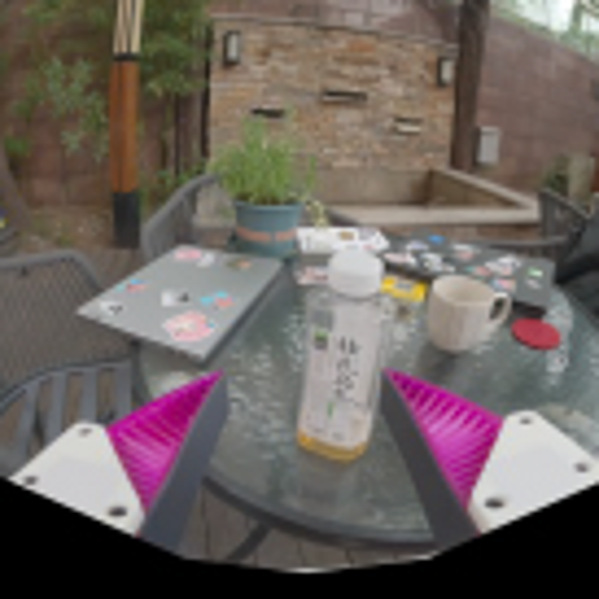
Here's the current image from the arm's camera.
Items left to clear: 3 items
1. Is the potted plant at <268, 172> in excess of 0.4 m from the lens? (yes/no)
Yes.
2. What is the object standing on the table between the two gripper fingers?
A bottle with a white cap
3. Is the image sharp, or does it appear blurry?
The image appears rather blurry, with little fine detail visible.
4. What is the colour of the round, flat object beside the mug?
Red
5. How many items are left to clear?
There are 3 items left to clear.
